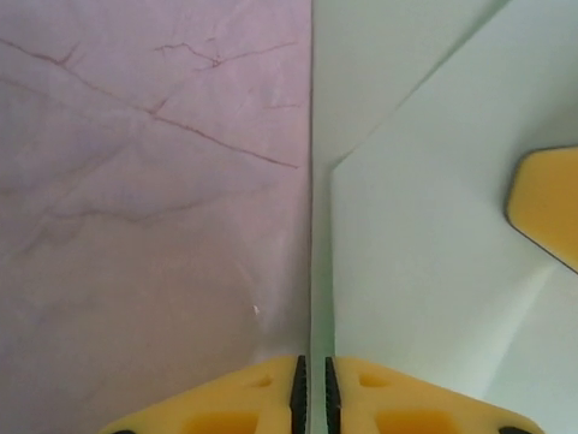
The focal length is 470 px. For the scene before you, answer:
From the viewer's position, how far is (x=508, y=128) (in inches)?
4.03

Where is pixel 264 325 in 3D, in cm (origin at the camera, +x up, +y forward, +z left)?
(-2.3, 10.0, 0.5)

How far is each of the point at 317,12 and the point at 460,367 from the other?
0.286ft

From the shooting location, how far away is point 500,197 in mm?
104

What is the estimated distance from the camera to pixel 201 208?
85mm

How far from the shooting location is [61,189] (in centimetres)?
7.2

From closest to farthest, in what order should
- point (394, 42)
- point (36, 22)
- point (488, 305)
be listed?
point (36, 22)
point (394, 42)
point (488, 305)

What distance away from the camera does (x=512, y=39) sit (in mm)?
99

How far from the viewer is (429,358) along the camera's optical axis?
107 millimetres

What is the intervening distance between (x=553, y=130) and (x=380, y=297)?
0.193 ft

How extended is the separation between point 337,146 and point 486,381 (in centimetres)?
7.6

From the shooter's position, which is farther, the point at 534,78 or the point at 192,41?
the point at 534,78

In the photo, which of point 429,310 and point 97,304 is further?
point 429,310

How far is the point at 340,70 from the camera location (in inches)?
3.47

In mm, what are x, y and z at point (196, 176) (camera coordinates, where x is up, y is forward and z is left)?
(7, 84, 16)

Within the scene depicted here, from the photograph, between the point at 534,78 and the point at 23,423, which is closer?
the point at 23,423

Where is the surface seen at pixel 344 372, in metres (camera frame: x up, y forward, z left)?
(-0.026, 0.080, -0.009)

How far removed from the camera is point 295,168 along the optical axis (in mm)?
95

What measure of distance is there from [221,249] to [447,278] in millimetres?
50

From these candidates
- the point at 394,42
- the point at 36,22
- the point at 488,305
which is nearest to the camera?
the point at 36,22

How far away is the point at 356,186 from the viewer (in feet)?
0.30

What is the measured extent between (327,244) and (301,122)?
25 millimetres
